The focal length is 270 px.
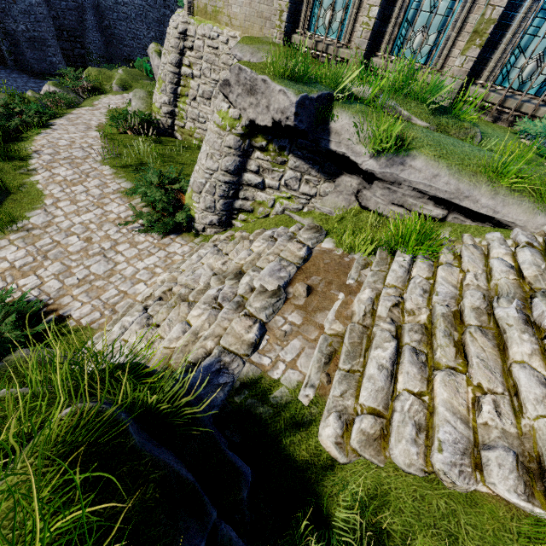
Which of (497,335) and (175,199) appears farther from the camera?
(175,199)

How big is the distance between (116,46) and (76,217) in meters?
35.6

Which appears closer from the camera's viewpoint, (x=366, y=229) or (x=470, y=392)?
(x=470, y=392)

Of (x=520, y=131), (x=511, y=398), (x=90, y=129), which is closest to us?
(x=511, y=398)

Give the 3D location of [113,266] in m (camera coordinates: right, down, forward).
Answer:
(-4.04, -0.16, 6.89)

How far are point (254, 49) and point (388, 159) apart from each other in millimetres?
6223

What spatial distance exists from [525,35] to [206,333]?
34.3 feet

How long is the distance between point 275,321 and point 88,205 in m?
7.54

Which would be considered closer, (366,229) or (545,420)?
(545,420)

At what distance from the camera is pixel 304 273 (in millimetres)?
5273

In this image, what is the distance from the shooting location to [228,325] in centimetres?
429

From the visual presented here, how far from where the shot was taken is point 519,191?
4.76m

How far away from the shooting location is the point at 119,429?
6.67 ft

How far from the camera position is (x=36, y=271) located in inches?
256

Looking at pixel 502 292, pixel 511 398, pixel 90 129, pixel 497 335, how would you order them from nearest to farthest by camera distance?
pixel 511 398 → pixel 497 335 → pixel 502 292 → pixel 90 129

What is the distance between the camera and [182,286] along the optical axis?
19.5 ft

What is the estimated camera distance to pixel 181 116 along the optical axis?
12.9m

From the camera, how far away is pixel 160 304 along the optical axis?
5480 millimetres

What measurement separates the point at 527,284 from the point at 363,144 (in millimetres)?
3587

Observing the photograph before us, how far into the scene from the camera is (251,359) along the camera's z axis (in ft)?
12.4

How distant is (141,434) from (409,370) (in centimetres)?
286

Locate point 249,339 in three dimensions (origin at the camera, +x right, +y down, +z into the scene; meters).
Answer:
(-0.34, 0.96, 3.95)

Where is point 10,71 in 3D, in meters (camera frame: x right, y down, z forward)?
(-24.22, -18.63, 25.20)
